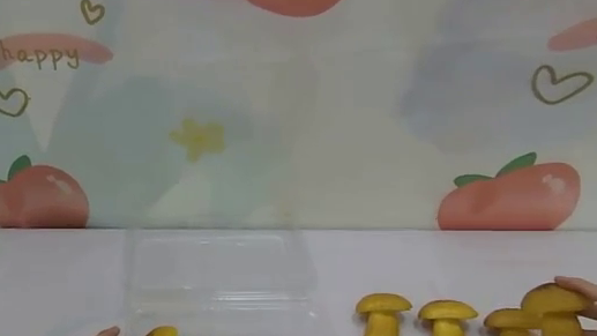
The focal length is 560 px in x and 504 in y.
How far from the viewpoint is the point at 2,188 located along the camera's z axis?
69.2 cm

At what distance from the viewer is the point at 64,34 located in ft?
1.884

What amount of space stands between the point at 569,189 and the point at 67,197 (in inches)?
24.77

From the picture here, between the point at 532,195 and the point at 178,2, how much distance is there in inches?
20.35

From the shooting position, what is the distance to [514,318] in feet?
2.189

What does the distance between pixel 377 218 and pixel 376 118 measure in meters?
0.172

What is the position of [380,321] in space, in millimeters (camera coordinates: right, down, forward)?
(86, 188, 666)

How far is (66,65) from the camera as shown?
1.952 ft

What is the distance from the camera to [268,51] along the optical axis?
620mm

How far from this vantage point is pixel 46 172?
2.287 feet

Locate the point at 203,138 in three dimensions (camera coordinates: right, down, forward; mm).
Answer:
(-111, -40, 681)

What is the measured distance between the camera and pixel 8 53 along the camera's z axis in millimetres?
578

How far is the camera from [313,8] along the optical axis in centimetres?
59.7

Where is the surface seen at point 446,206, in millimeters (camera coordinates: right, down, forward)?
(178, 56, 807)

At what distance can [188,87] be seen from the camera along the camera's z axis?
63.4 cm
